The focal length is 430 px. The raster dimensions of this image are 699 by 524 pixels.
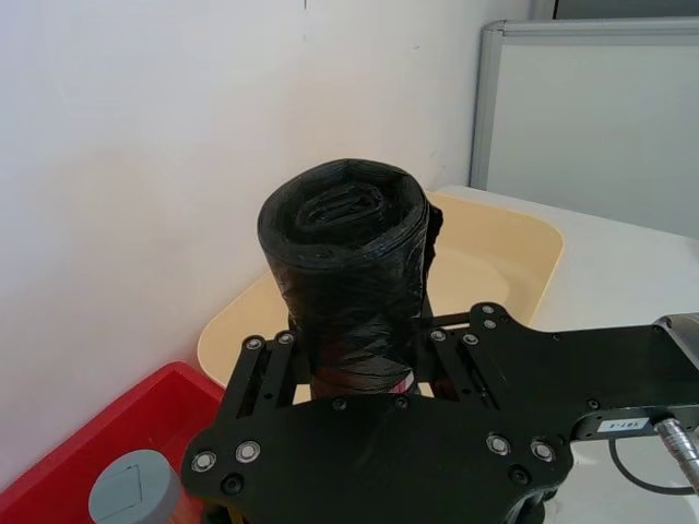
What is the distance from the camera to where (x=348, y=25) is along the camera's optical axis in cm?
47.5

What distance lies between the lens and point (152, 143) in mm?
316

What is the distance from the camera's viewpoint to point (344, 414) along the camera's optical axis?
0.119m

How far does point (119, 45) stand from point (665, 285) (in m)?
0.661

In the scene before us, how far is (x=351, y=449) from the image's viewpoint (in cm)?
10.9

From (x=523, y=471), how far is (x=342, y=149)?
471mm

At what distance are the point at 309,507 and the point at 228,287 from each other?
0.347m

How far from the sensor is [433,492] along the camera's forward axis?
3.87 inches

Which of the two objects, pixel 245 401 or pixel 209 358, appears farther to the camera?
pixel 209 358

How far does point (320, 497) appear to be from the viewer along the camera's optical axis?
98 mm

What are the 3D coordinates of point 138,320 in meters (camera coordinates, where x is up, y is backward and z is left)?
(-0.046, -0.344, 0.169)

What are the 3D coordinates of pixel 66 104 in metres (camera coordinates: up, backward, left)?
(0.098, -0.262, 0.174)

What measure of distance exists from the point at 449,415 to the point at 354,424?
26 millimetres

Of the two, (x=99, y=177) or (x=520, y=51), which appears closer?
(x=99, y=177)

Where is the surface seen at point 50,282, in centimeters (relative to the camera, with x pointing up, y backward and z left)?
(-1.2, -28.0, 19.5)

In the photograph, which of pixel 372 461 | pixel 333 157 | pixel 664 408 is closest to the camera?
pixel 372 461

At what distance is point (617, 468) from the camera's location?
367 millimetres

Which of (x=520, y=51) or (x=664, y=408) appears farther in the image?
(x=520, y=51)

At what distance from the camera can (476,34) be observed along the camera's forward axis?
79.9 centimetres

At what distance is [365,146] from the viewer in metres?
0.572

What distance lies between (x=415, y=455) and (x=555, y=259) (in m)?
0.480

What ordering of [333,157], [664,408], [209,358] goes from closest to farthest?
[664,408]
[209,358]
[333,157]

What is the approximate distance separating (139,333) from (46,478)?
0.373 feet
